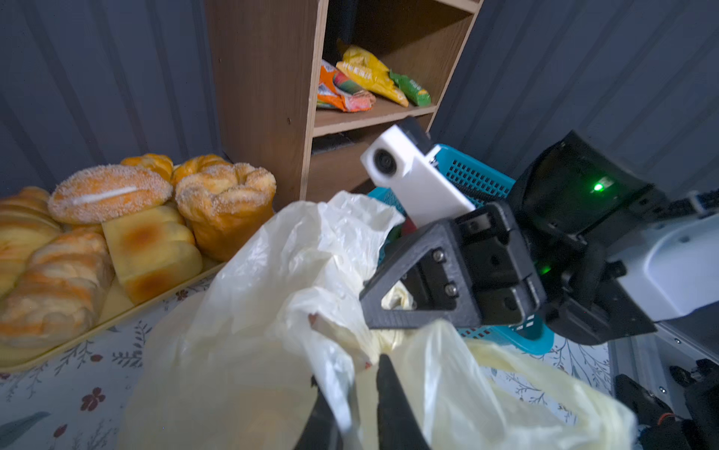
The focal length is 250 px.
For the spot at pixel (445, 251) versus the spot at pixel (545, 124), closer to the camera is the spot at pixel (445, 251).
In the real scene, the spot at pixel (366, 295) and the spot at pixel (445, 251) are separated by 6.0 centimetres, point to point.
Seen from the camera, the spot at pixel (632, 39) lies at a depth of 37.8 centimetres.
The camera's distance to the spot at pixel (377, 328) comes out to 13.7 centimetres.
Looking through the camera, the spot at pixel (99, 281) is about 26.8 centimetres away.
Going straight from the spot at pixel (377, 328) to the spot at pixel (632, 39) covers 56.2 centimetres.
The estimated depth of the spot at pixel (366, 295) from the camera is 13.8 centimetres.
